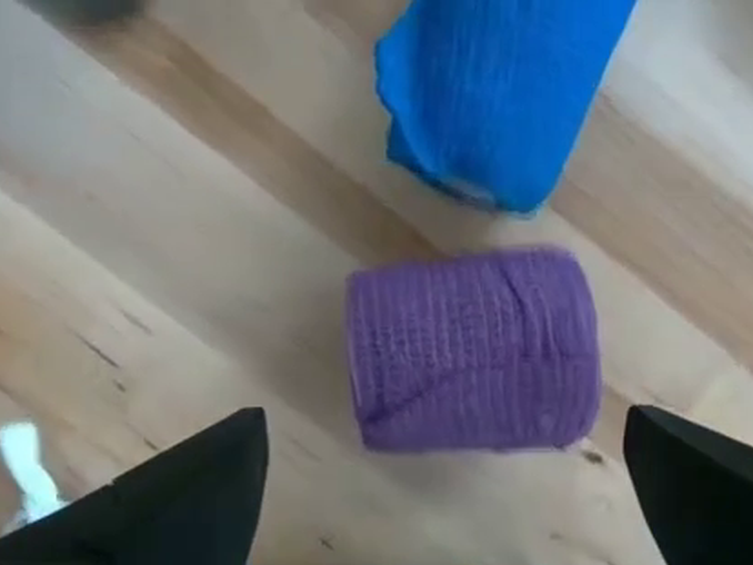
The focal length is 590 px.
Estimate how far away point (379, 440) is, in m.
0.126
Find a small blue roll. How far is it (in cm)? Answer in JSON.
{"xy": [490, 64], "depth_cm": 12.1}
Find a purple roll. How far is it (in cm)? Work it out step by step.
Location: (470, 326)
Endpoints: (349, 362), (598, 344)
Apparent span = √((598 − 349)² + (362 − 344)²) = 250 px
Real span ≈ 5.1 cm
Depth = focal length × real span ÷ apparent span = 590 × 5.1 ÷ 250 = 12.0 cm
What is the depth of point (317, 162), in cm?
16.0
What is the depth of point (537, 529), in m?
0.170
